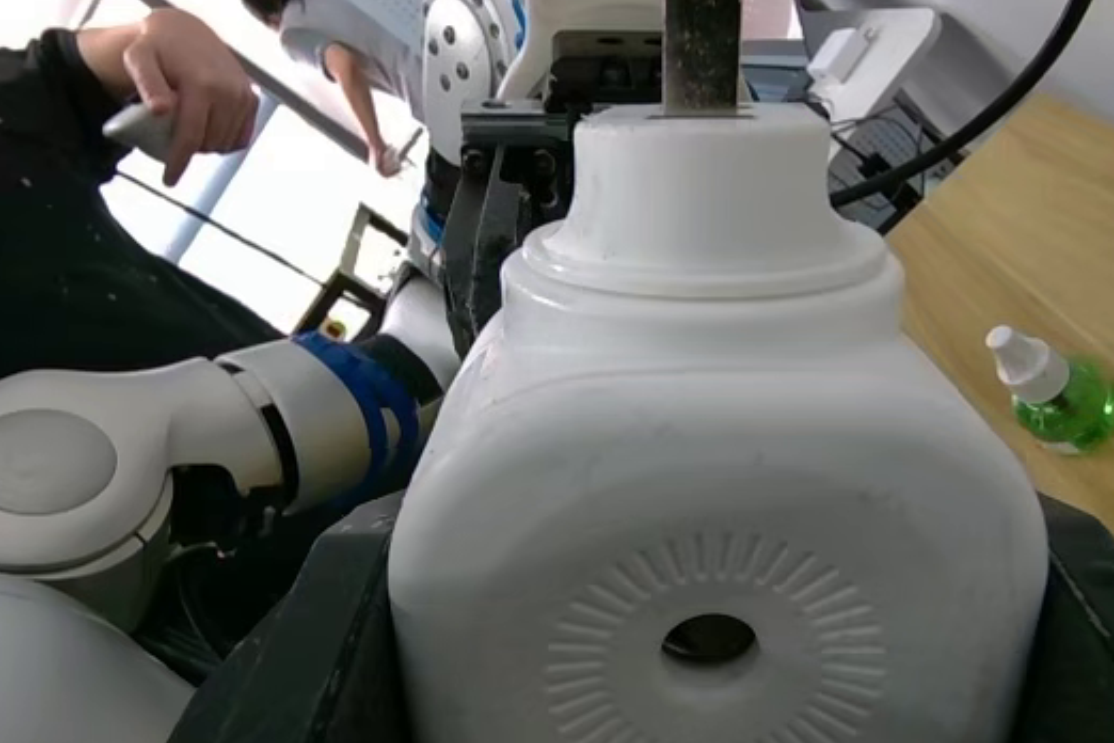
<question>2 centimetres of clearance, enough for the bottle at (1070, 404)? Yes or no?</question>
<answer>No</answer>
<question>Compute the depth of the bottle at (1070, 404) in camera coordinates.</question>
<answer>Approx. 39.8 centimetres</answer>
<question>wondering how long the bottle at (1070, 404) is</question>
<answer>Approx. 7.8 centimetres</answer>
